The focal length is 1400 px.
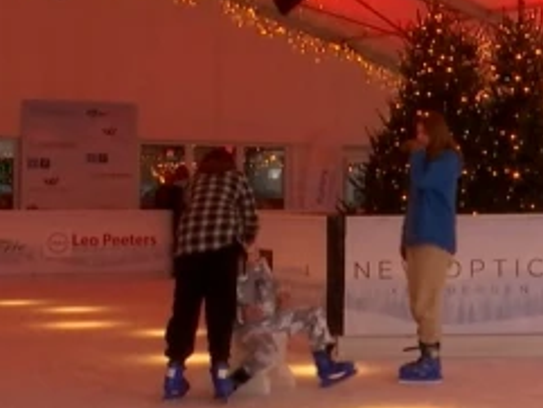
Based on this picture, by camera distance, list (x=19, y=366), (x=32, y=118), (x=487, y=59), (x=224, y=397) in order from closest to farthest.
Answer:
(x=224, y=397), (x=19, y=366), (x=487, y=59), (x=32, y=118)

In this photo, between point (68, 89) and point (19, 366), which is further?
point (68, 89)

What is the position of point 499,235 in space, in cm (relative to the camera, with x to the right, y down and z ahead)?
(153, 22, 936)

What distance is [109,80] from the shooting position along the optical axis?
74.7 feet

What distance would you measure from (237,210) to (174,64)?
15898 mm

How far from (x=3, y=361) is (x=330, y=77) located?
15779 millimetres

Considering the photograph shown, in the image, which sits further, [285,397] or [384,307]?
[384,307]

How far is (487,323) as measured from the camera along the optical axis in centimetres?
941

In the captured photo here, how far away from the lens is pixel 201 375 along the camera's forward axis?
28.2 feet

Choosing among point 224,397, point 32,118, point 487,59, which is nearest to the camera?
point 224,397

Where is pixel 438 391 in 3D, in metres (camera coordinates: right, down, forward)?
(0.91, 1.02, 7.66)

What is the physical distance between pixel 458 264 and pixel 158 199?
10441mm

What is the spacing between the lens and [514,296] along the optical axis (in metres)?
9.40

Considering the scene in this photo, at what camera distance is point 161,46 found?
23100mm

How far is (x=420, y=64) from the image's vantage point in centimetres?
1074

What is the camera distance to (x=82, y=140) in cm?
2278

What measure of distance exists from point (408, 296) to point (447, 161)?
116 centimetres

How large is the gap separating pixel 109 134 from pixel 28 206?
1.68 metres

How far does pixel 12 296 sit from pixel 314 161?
9766 mm

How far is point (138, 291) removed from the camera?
638 inches

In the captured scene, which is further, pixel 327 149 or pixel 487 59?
pixel 327 149

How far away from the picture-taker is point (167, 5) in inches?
909

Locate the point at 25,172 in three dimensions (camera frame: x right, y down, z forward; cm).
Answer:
(-375, -51, 2246)
